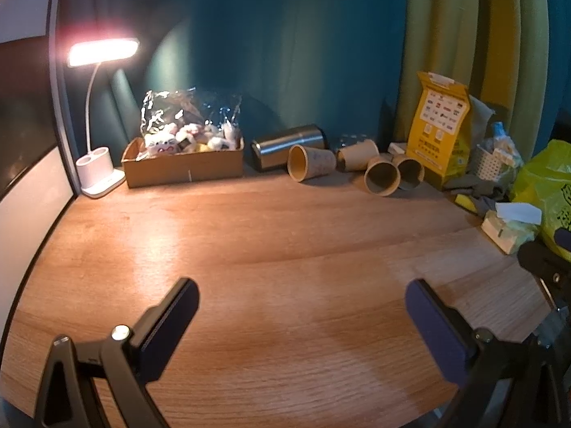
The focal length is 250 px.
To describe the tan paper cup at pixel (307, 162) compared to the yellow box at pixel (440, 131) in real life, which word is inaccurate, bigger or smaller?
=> bigger
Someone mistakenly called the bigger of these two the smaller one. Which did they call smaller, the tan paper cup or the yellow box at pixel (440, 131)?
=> the yellow box
